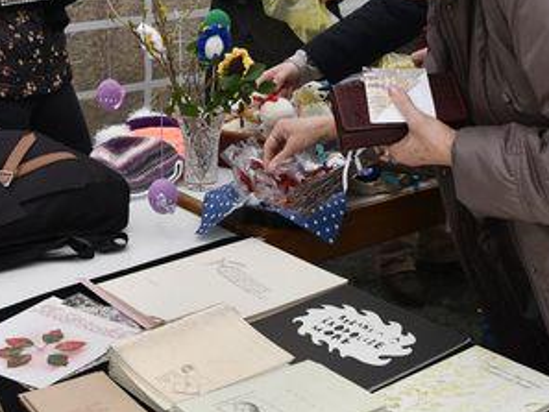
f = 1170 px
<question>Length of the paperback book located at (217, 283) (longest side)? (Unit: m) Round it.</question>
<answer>0.4</answer>
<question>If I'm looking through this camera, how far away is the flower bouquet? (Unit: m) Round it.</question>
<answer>2.1</answer>
